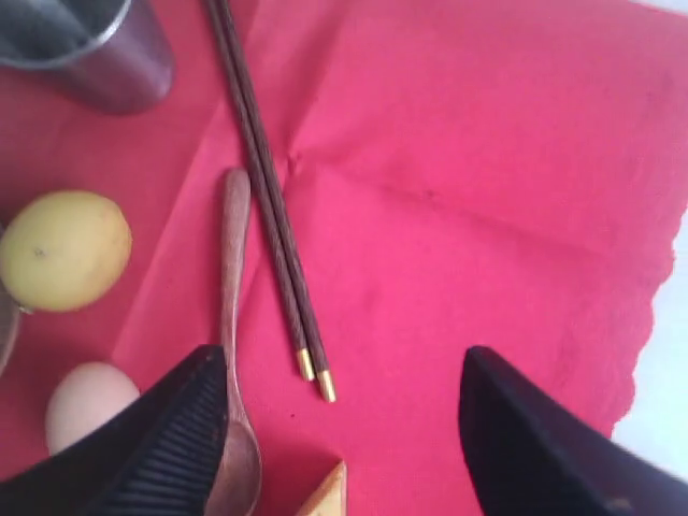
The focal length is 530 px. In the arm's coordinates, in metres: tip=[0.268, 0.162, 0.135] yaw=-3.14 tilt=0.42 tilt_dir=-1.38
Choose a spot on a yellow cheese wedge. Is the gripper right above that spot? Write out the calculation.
Yellow cheese wedge: pixel (328, 500)
Where the gripper would land: (363, 319)
Error right in the picture ≈ -0.013 m
Error up in the picture ≈ -0.073 m
Picture right, in the arm's axes = (cos(yaw), sin(yaw)) = (cos(-3.14), sin(-3.14)) = (-1.000, -0.002)
Picture up, in the arm's axes = (-sin(yaw), cos(yaw)) = (0.002, -1.000)
Move = error right · picture right + error up · picture up = -0.013 · (-1.000, -0.002) + (-0.073) · (0.002, -1.000) = (0.013, 0.073) m
Goal = tip + move = (0.268, 0.162) + (0.013, 0.073) = (0.281, 0.235) m
Distance to move = √(0.013² + 0.073²) = 0.074 m
Lined up (within 0.02 m)? 0.074 ≥ 0.02, so no
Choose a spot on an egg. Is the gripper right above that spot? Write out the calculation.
Egg: pixel (97, 391)
Where the gripper would land: (363, 319)
Error right in the picture ≈ -0.118 m
Error up in the picture ≈ -0.031 m
Picture right, in the arm's axes = (cos(yaw), sin(yaw)) = (cos(-3.14), sin(-3.14)) = (-1.000, -0.002)
Picture up, in the arm's axes = (-sin(yaw), cos(yaw)) = (0.002, -1.000)
Move = error right · picture right + error up · picture up = -0.118 · (-1.000, -0.002) + (-0.031) · (0.002, -1.000) = (0.118, 0.031) m
Goal = tip + move = (0.268, 0.162) + (0.118, 0.031) = (0.386, 0.193) m
Distance to move = √(0.118² + 0.031²) = 0.122 m
Lined up (within 0.02 m)? 0.122 ≥ 0.02, so no
